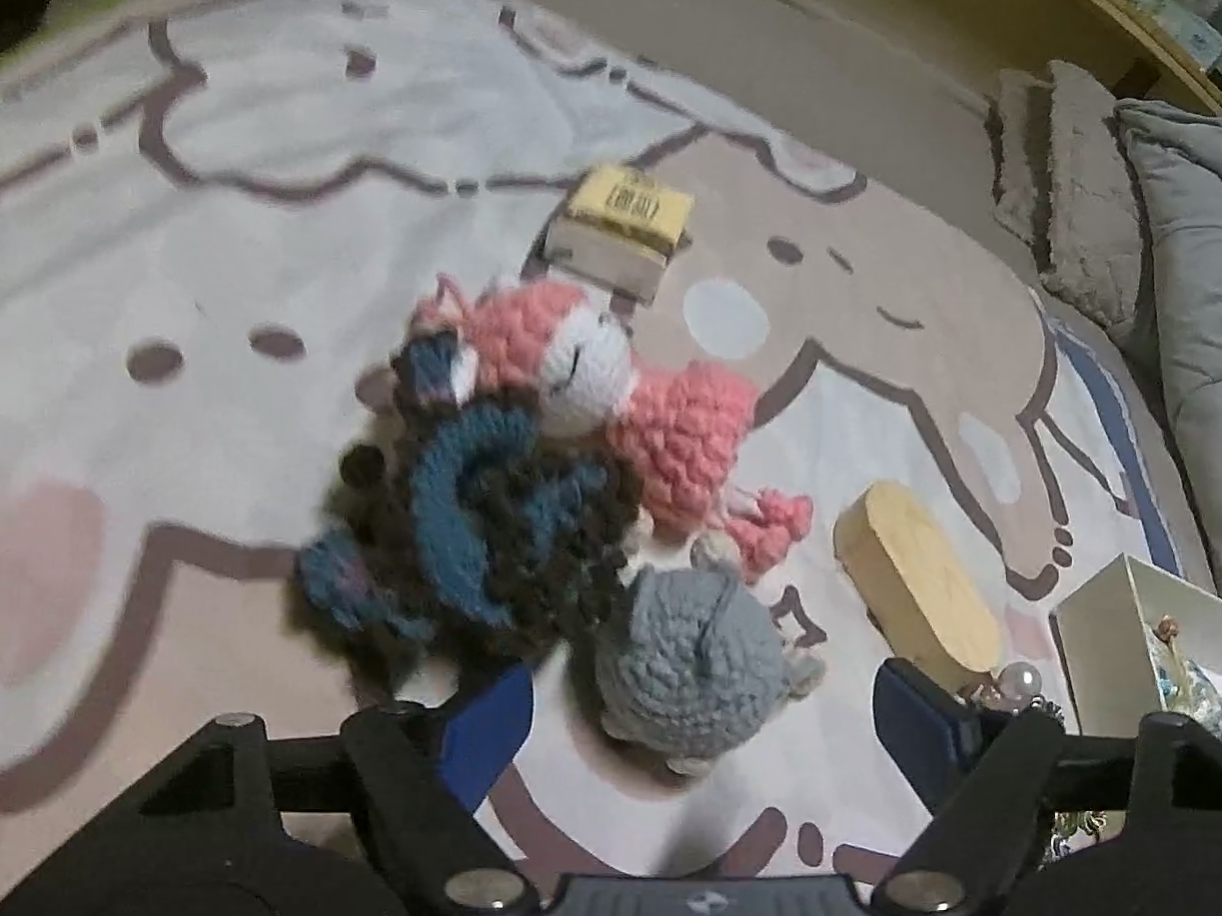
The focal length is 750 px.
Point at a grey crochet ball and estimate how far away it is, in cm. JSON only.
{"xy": [690, 667], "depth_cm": 17.7}
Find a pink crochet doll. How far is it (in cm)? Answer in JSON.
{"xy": [628, 400], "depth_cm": 24.4}
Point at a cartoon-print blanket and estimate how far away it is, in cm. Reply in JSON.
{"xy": [158, 250], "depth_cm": 20.6}
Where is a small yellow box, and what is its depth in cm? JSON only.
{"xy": [621, 225], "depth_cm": 31.0}
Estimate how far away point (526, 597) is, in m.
0.17
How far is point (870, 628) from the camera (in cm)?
28.1
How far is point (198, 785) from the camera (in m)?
0.07
